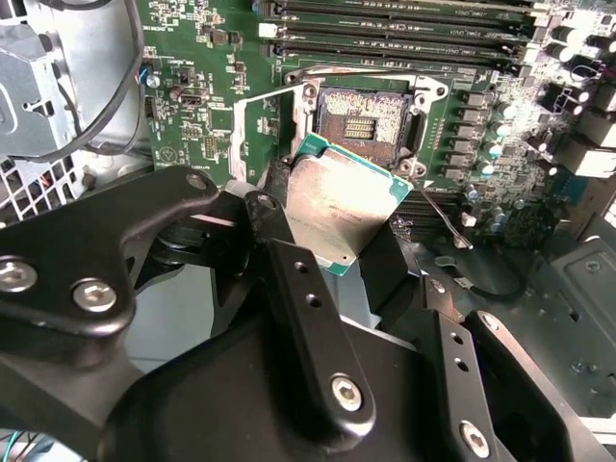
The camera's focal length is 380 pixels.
In terms of distance to the camera, which is greater: the point at (138, 80) or the point at (44, 240)?
Answer:
point at (138, 80)
Depth ordering question: the point at (506, 398) in front of the point at (569, 356) relative to the camera? Reply YES or NO.
Answer:
YES
Relative to the camera, is the point at (449, 403) farther off than the point at (161, 36)? Reply YES or NO.
Answer:
NO
I'm checking: the point at (293, 419) further than 1.9in from the camera? Reply YES or NO.
Answer:
YES
Kindly provide the distance between the point at (161, 36) and the point at (449, 403). Report lengths in inches. No need to be exact. Number only.
Answer:
10
Work out how far the point at (569, 356) is from the point at (506, 398). Report lengths in inches. No need to be exact. Number only.
Answer:
7
